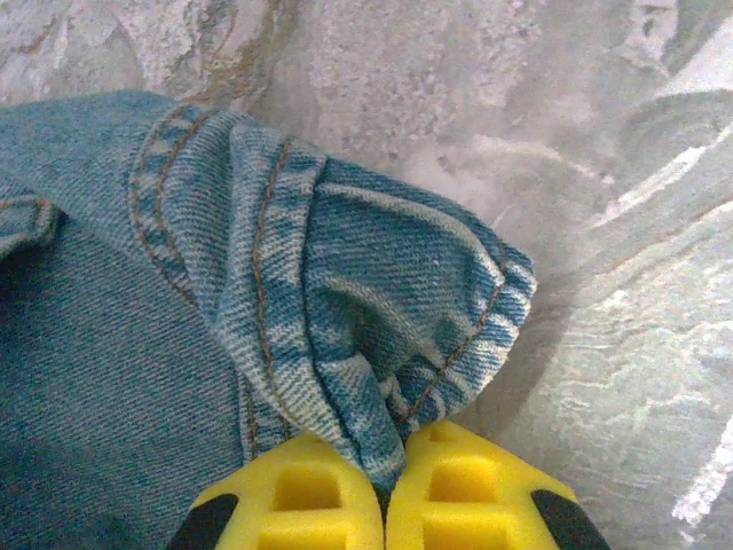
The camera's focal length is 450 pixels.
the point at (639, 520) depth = 8.9 centimeters
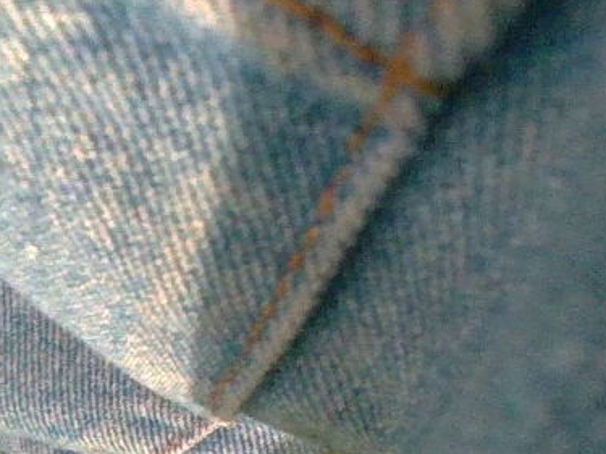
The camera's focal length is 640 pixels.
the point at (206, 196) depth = 6.5 centimeters
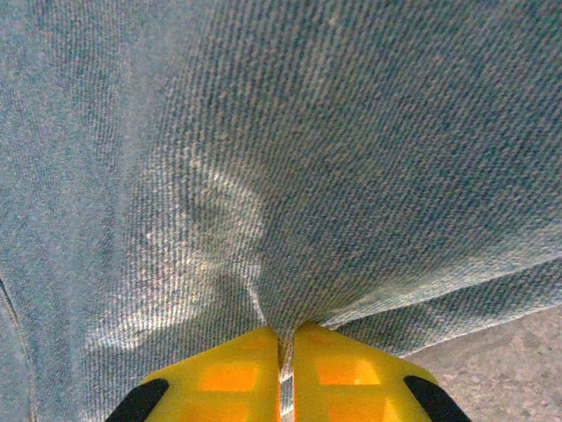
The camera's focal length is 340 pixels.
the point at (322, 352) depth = 7.4 centimeters
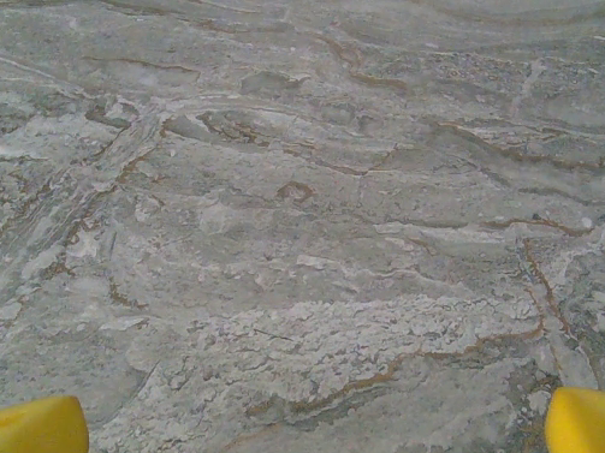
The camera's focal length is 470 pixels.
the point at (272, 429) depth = 14.3 centimeters
